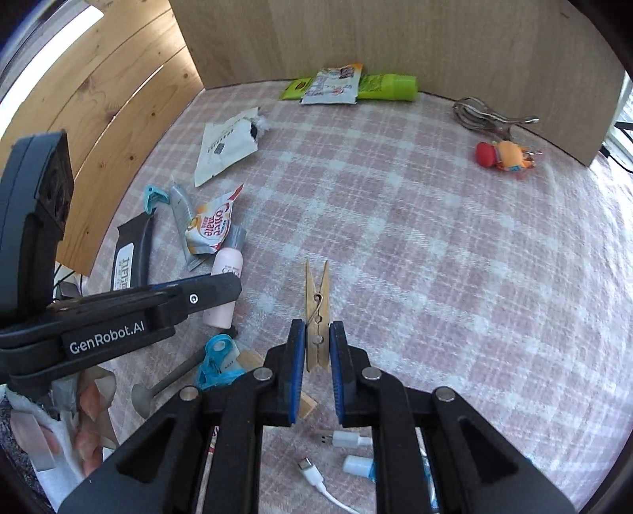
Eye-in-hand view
Question: Farther one, the point at (473,174) or the point at (279,125)?
Answer: point at (279,125)

Question: Could you check if the point at (344,264) is closer to the camera than 6.7 cm?
Answer: No.

Question: I'm trying to tell which is farther from the camera, the point at (370,108) or the point at (144,89).
Answer: point at (144,89)

Question: How far away from the viewer does the point at (400,214) sit, in centimeters? Round it. Number only.
Answer: 16

Question: Give the 3D distance separating the point at (473,174) and the point at (344,264). Measure in centimeters. Round it. Number only.
Answer: 13

Question: How far from the point at (400,214) is the point at (427,76), in centimeters? Round it. Number only.
Answer: 16

